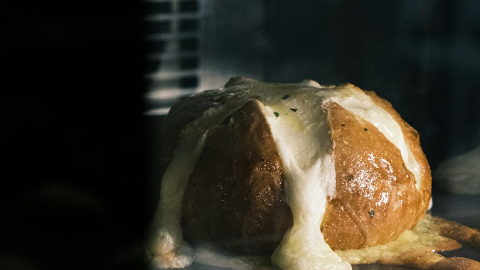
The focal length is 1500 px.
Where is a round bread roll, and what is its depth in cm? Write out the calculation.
Pixel: (287, 175)
Edge pixels: (162, 178), (429, 172)
Span in the image = √((429 − 162)² + (178 − 172)²) = 267 px
Physical span ≈ 12.0 cm
Distance from the camera = focal length × physical span / span in the image = 1500 × 12.0 / 267 = 67.4 cm
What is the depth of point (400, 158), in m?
0.695
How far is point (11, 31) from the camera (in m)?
0.509
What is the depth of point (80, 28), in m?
0.516
